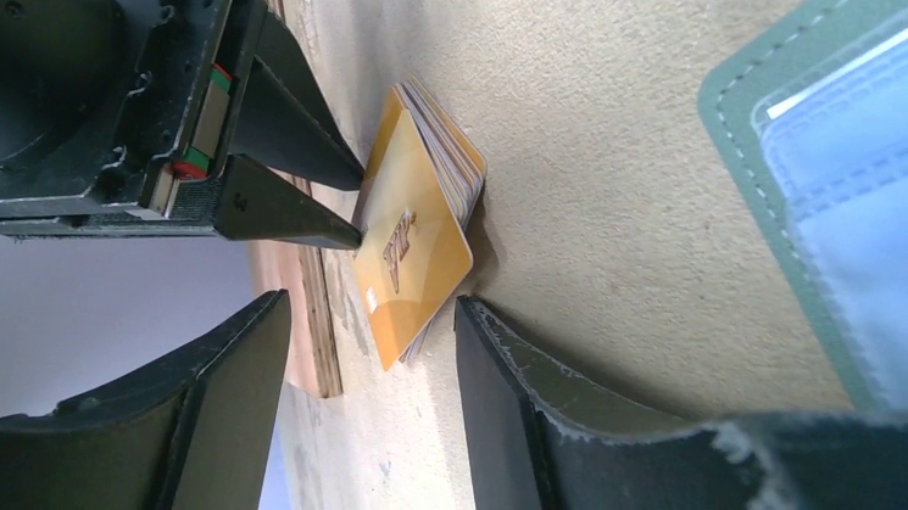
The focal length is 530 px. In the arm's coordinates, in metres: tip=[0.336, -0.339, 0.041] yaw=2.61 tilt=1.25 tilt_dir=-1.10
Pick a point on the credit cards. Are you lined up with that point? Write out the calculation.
Credit cards: at (417, 231)
Where the gripper would land, going straight down: (431, 297)
Error right in the picture ~ -0.009 m
Error up in the picture ~ 0.018 m
Picture right, in the arm's axes = (cos(yaw), sin(yaw)) = (cos(2.61), sin(2.61)) = (-0.862, 0.507)
Picture up, in the arm's axes = (-sin(yaw), cos(yaw)) = (-0.507, -0.862)
Move = error right * picture right + error up * picture up = -0.009 * (-0.862, 0.507) + 0.018 * (-0.507, -0.862) = (-0.001, -0.020) m
New position = tip + move = (0.336, -0.339) + (-0.001, -0.020) = (0.335, -0.359) m
Length of the move = sqrt((-0.001)**2 + (-0.020)**2) = 0.02002 m
Lined up (within 0.02 m)? 0.02002 >= 0.02, so no
